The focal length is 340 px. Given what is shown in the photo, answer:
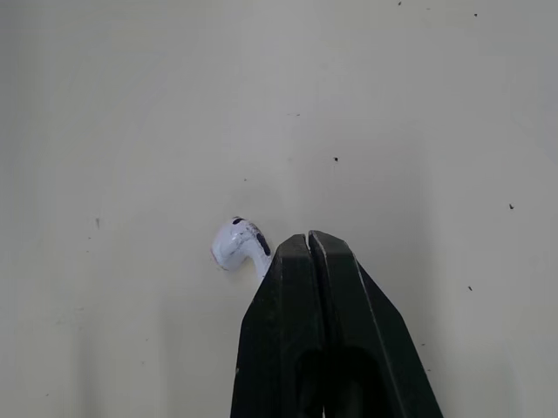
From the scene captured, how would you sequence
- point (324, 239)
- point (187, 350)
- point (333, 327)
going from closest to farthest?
point (333, 327) < point (324, 239) < point (187, 350)

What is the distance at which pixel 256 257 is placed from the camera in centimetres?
11.9

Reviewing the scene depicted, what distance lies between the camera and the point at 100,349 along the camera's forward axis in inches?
4.71

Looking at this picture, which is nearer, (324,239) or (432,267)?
(324,239)

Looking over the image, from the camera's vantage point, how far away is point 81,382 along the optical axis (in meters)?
0.119

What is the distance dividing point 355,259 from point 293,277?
0.050ft

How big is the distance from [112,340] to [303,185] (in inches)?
3.46

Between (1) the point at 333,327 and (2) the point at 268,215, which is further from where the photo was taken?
(2) the point at 268,215

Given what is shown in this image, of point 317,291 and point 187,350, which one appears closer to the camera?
point 317,291

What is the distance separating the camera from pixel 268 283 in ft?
0.239

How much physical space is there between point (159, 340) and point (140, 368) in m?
0.012

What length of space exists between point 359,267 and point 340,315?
1.5 cm

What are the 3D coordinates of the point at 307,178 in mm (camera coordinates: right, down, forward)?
(9, -12, 124)

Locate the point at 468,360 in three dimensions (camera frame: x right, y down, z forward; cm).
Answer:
(6.6, 5.3, 12.0)

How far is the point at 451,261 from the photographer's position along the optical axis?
0.123 meters

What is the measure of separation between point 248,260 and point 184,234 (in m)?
0.025

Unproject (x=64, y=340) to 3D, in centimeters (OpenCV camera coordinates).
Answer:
(-7.8, 4.6, 12.0)

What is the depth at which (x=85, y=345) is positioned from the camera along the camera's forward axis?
0.393 feet

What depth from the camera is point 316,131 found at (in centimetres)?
12.5

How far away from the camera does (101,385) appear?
11.9cm

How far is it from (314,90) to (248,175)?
0.133 feet

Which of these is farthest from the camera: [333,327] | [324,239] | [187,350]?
[187,350]

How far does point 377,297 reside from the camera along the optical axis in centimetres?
6.8
